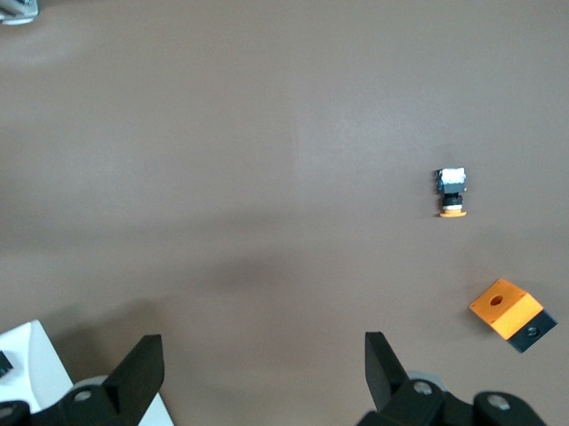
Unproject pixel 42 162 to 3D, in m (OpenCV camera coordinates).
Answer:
(-0.434, -0.092, 0.605)

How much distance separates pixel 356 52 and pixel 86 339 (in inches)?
27.57

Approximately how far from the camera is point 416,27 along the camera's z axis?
1.754 ft

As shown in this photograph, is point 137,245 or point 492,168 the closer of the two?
point 492,168

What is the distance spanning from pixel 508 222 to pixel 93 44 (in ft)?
2.47

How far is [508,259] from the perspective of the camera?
0.57 meters

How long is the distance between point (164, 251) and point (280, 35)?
1.357ft

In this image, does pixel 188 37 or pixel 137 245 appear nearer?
pixel 188 37

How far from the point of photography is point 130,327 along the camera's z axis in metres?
0.63

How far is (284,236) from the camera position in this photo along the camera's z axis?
591 millimetres

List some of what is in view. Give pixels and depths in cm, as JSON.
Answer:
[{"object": "button", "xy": [451, 190], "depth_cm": 53.5}, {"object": "cube", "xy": [506, 308], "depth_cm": 51.1}]

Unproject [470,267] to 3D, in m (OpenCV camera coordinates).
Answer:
(0.310, 0.090, 0.574)

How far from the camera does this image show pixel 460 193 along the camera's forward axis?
561 mm

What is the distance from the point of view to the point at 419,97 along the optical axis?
54.7 centimetres

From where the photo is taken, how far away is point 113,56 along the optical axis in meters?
0.57

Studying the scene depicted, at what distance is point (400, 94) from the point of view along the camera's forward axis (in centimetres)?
54.9

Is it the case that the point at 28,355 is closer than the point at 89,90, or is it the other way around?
the point at 28,355

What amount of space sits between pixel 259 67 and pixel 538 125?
45.5 cm
